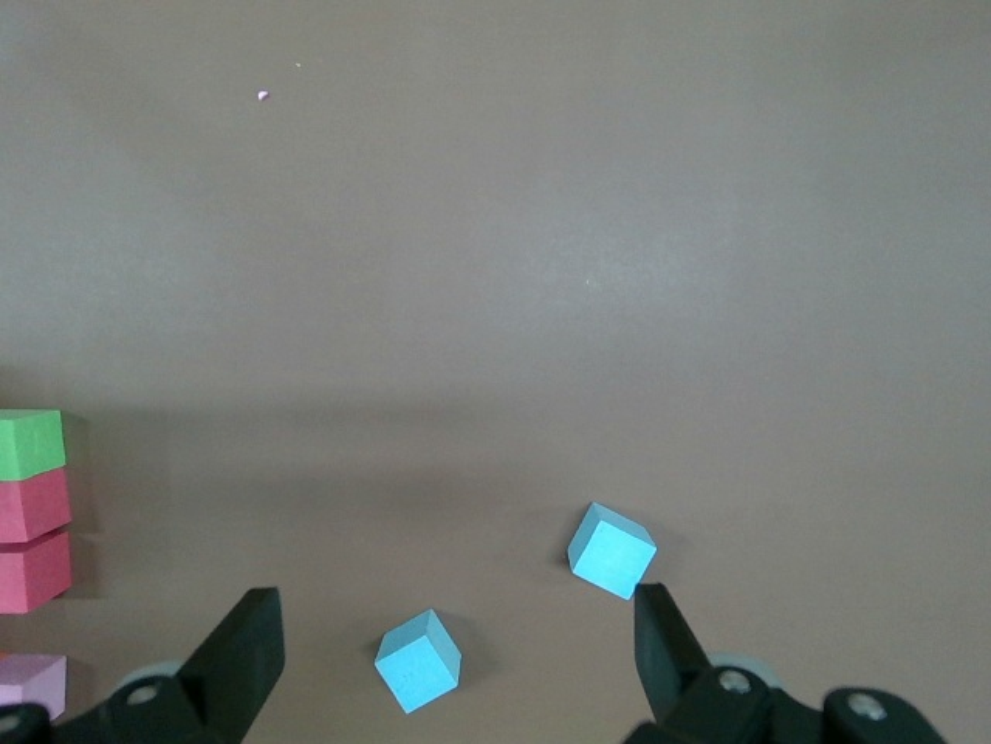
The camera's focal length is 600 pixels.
I'm wondering whether the light-blue cube at column 418, row 662 is less wide than 3 cm. Return JSON. Answer: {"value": false}
Distance of the light-blue cube at column 418, row 662 from the lens? Give it in cm. Return JSON. Answer: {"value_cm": 57.4}
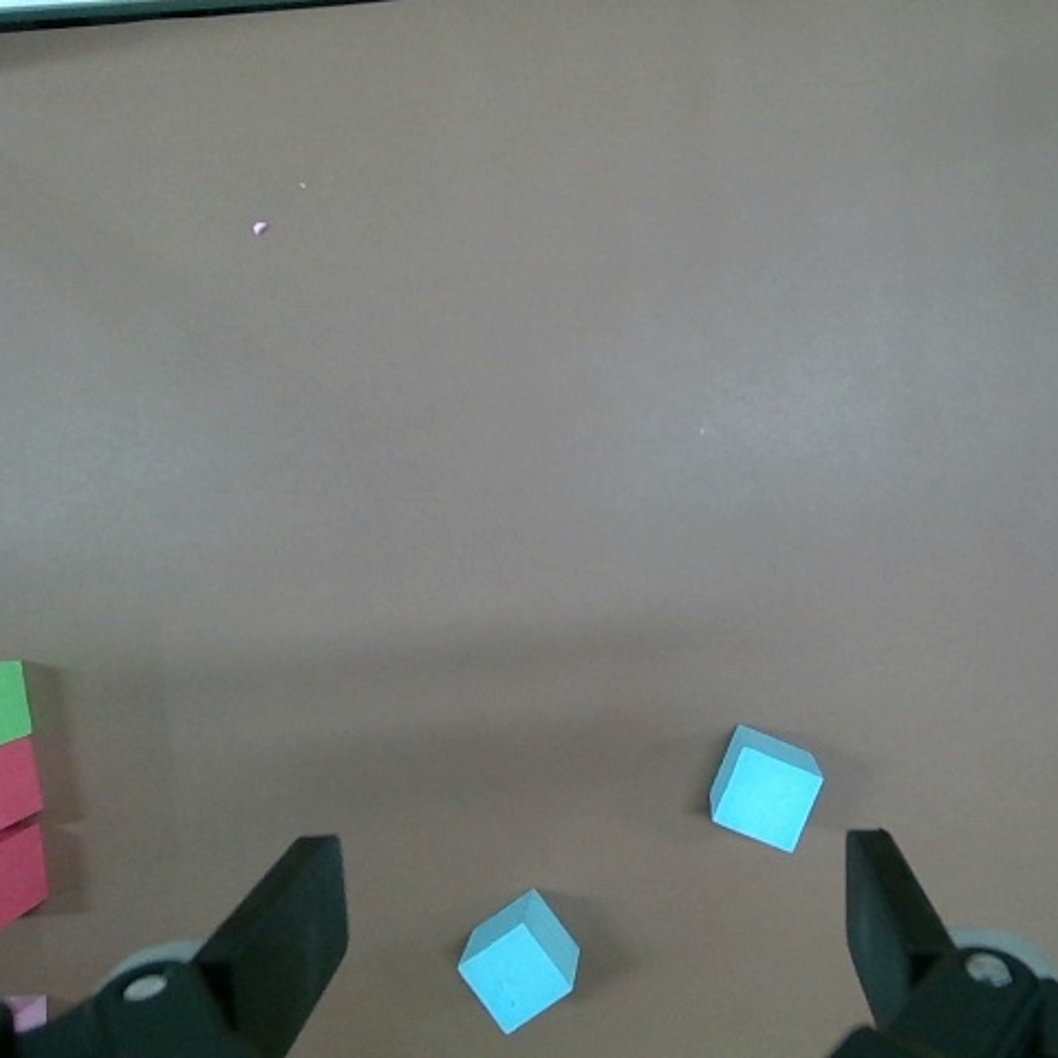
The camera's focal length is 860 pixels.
Distance of the light-blue cube at column 519, row 964 from the lens? Give it in cm. Return JSON. Answer: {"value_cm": 60.2}
